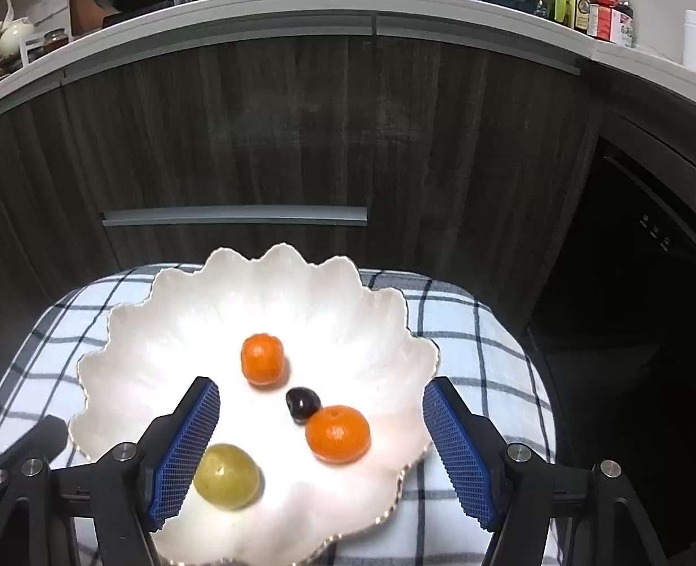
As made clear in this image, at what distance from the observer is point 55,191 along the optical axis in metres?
0.575

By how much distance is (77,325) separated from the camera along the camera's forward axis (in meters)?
0.325

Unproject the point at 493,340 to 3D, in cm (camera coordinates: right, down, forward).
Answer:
(15.0, 5.9, 33.4)

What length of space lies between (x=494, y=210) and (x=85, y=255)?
94.6 centimetres

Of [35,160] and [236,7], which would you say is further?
[35,160]

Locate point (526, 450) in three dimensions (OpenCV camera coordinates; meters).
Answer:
(0.047, 0.042, 0.074)

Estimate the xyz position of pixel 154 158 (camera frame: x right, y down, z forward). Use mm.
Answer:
(-358, -235, 552)

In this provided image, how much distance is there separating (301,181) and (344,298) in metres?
0.342

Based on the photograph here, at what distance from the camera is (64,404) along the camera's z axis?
24.8 cm

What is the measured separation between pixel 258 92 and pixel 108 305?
38.6 centimetres

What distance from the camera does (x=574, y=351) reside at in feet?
1.828

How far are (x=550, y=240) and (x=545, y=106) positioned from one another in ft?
0.934

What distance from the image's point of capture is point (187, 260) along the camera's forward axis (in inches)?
28.02

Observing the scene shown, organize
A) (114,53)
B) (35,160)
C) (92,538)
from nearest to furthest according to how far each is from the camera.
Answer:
1. (92,538)
2. (114,53)
3. (35,160)

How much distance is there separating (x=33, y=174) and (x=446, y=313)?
0.896 m

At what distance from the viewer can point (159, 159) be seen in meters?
0.553

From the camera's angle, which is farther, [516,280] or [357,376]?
[516,280]

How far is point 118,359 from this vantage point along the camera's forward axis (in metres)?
0.254

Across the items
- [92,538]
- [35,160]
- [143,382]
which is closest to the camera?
[92,538]

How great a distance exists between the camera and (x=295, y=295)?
0.336 meters

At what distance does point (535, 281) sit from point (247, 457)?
706 millimetres

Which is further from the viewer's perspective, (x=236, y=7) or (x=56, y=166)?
(x=56, y=166)

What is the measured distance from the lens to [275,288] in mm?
337
